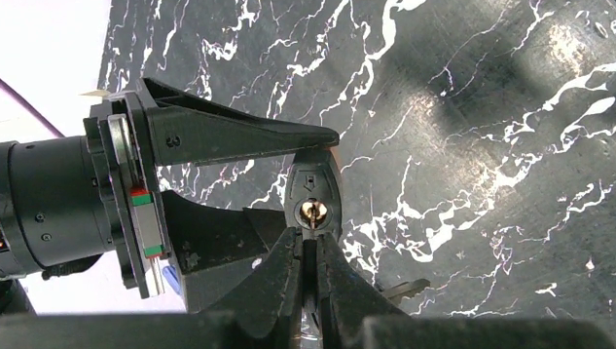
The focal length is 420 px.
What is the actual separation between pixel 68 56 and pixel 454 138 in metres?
0.67

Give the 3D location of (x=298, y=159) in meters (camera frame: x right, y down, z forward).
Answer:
(-0.004, -0.006, 0.179)

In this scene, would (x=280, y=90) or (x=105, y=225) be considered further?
(x=280, y=90)

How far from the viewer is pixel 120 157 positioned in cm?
16.3

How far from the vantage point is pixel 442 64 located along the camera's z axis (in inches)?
11.52

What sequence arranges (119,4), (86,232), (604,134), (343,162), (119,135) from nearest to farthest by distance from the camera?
(119,135), (86,232), (604,134), (343,162), (119,4)

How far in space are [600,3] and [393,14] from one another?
0.429ft

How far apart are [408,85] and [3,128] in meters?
0.75

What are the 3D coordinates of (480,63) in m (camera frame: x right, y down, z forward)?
(0.113, -0.072, 0.274)

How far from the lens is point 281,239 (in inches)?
5.04

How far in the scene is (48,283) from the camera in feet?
2.15

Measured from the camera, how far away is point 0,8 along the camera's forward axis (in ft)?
1.88

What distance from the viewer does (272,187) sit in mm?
470

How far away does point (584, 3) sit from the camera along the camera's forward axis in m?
0.23

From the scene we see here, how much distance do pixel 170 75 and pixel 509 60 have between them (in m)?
0.43

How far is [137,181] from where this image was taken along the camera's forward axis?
16.8cm

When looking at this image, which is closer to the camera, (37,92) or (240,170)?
(240,170)

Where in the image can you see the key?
[308,260]
